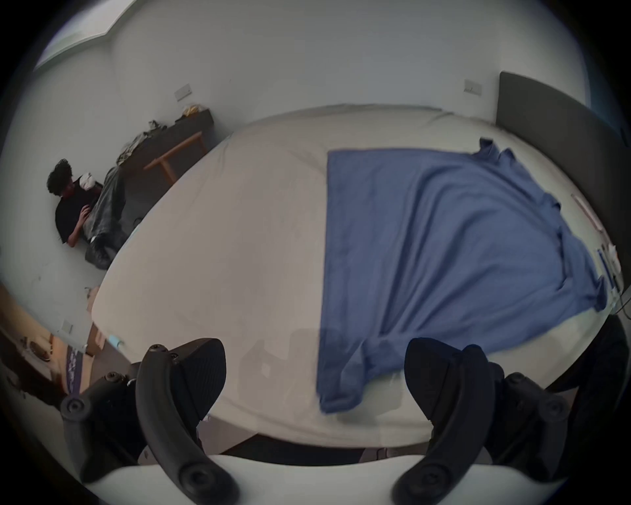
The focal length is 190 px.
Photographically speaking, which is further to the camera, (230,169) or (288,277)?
(230,169)

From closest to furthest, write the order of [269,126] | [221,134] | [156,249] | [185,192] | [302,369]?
[302,369] → [156,249] → [185,192] → [269,126] → [221,134]

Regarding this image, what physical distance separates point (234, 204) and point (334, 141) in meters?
0.365

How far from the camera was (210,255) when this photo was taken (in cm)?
28.7

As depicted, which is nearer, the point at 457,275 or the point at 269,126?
the point at 457,275

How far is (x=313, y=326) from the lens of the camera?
0.191 meters

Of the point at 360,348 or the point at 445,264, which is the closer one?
the point at 360,348

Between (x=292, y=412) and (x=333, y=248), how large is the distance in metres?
0.202

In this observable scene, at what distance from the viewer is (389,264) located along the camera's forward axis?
0.707 feet

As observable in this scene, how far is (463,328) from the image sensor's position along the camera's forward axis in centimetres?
14.8

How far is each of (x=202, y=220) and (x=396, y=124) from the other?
2.514 feet

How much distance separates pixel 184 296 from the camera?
243 mm

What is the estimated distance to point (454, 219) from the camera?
0.805 feet

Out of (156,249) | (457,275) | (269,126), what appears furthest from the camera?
(269,126)

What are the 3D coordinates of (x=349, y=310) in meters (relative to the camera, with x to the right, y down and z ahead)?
(0.036, 0.061, 0.193)

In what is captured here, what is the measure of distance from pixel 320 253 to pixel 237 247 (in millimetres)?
138

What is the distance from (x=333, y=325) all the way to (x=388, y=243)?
12.8 cm

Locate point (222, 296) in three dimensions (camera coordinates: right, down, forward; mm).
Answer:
(-129, 59, 233)

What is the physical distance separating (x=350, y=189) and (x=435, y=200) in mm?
159

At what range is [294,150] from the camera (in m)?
0.508

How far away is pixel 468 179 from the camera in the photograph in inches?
12.22

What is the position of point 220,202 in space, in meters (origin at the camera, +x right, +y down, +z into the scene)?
(-0.225, -0.119, 0.392)

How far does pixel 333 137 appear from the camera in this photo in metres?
0.540
